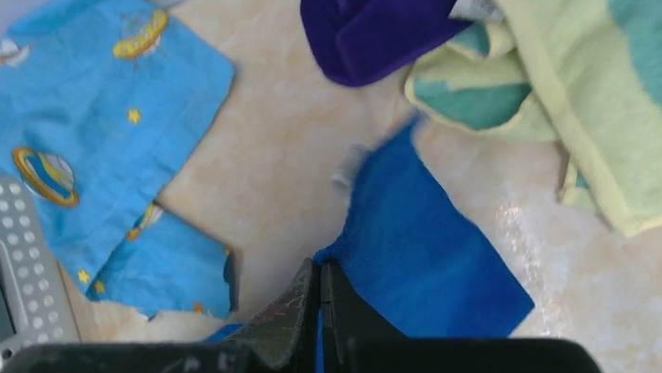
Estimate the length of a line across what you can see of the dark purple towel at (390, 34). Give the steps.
Actual span ≈ 10.7 cm
Edge pixels: (307, 34), (455, 34)
Span in pixels = 455 - 307 = 148 px
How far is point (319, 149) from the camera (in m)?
0.318
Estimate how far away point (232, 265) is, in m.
0.336
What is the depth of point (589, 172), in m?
0.262
